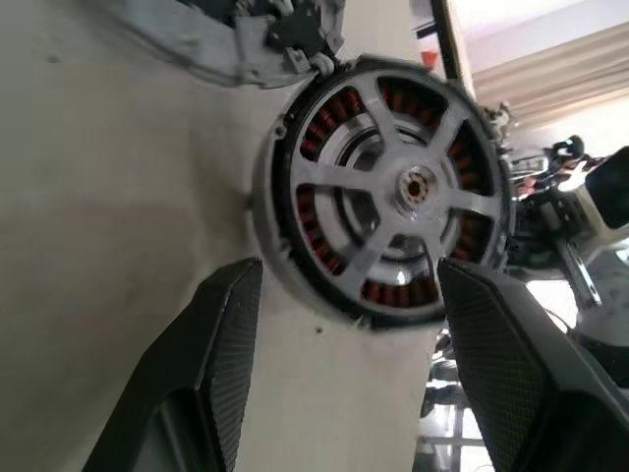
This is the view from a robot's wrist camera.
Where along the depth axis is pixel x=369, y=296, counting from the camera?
About 10.9 centimetres
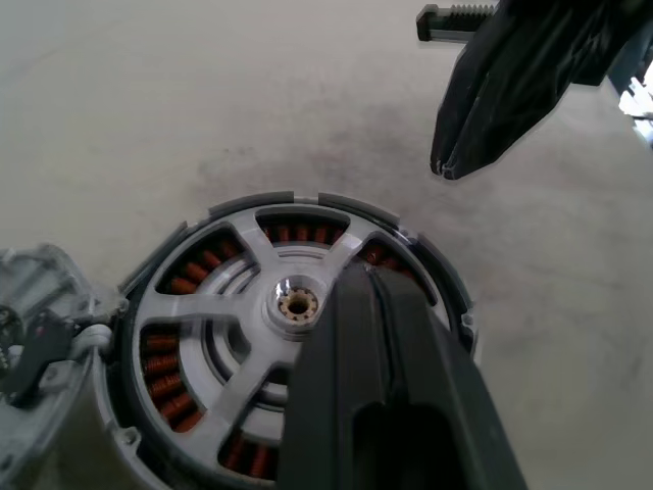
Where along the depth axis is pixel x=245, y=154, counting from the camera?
About 18.3 centimetres
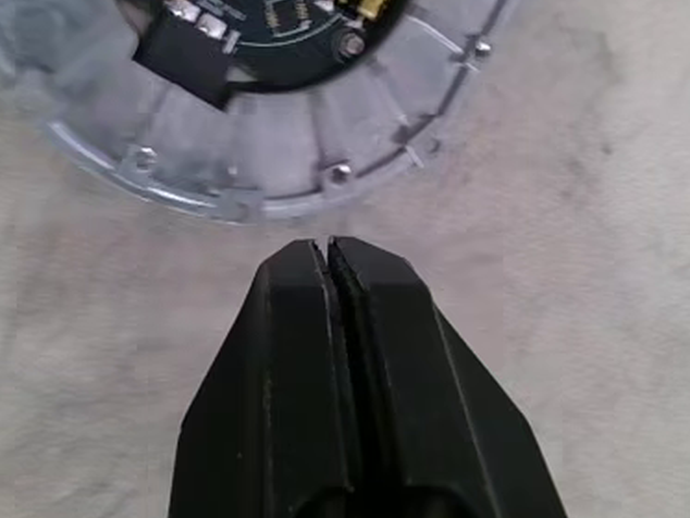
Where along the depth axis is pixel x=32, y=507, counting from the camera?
About 11.4 centimetres
